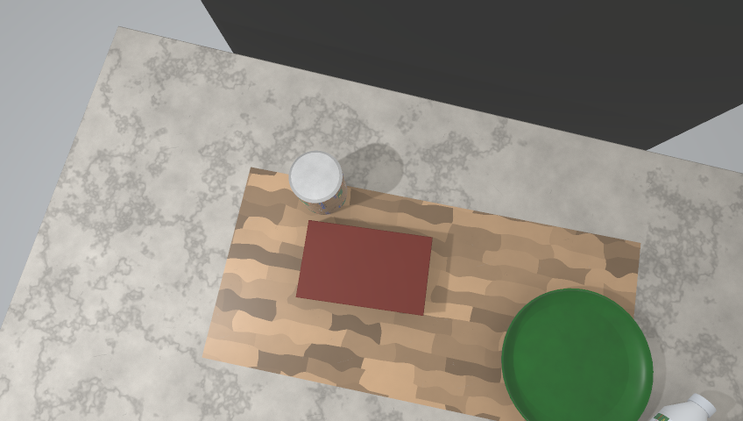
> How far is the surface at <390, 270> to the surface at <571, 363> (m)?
0.305
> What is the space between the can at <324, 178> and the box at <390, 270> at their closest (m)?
0.015
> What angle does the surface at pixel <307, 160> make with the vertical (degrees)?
89
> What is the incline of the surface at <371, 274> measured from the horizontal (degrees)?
0
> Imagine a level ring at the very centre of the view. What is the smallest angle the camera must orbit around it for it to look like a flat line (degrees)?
80
